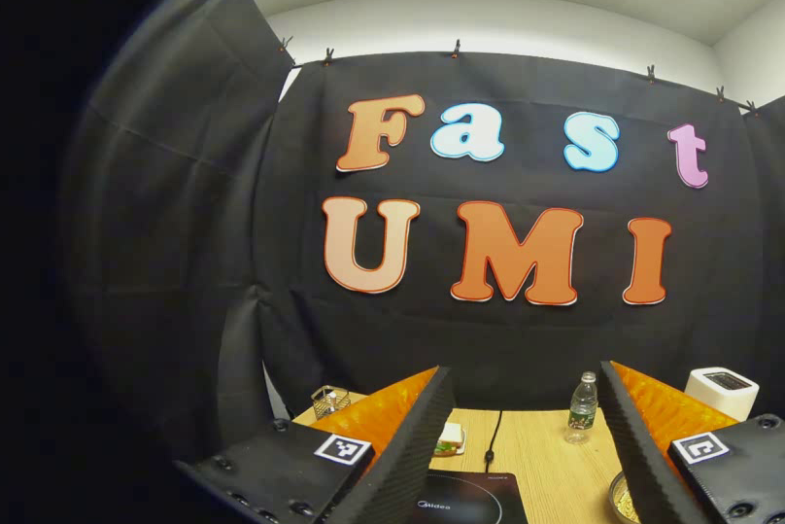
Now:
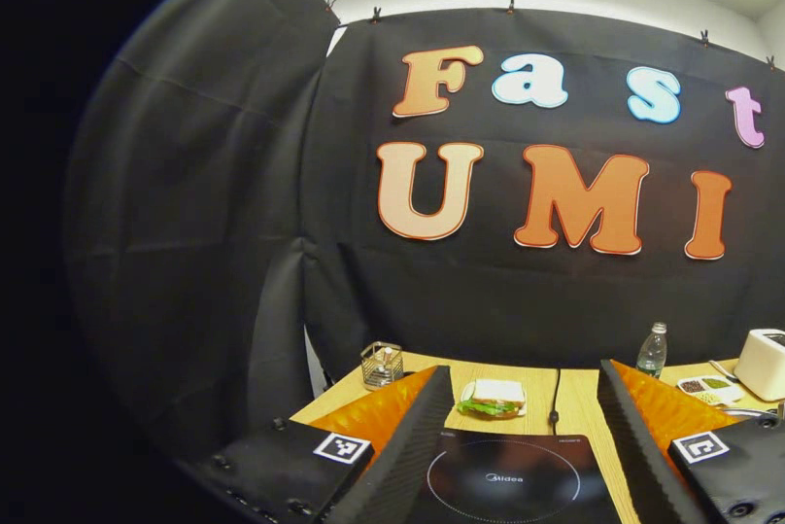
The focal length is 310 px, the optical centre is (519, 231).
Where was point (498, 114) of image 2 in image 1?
[436, 168]
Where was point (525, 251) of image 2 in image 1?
[462, 304]
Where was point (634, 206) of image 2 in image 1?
[568, 259]
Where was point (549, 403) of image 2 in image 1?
[487, 443]
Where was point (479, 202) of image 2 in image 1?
[417, 258]
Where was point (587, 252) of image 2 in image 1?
[522, 304]
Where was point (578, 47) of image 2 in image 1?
[518, 93]
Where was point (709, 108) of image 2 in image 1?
[649, 151]
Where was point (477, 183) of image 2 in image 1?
[414, 239]
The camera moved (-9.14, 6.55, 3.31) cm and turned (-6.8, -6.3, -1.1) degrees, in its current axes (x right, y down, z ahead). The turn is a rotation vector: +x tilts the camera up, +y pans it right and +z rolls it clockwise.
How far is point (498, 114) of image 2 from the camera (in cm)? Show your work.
Match in image 1: (436, 168)
Lens distortion: too large to triangulate
Depth ≈ 87.2 cm
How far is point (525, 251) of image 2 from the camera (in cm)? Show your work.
Match in image 1: (462, 304)
Lens distortion: too large to triangulate
Depth ≈ 87.4 cm
